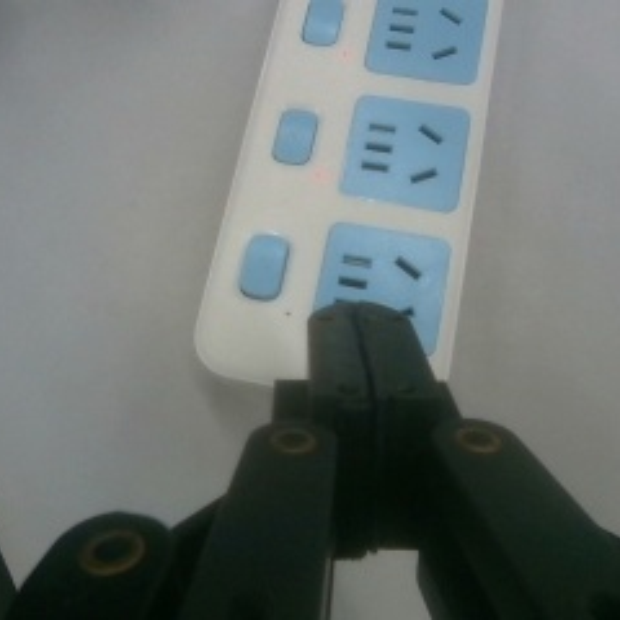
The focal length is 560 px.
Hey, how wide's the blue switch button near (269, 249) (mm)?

approx. 12 mm

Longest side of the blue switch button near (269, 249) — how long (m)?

approx. 0.018 m

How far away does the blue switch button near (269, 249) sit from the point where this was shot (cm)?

approx. 15.8 cm

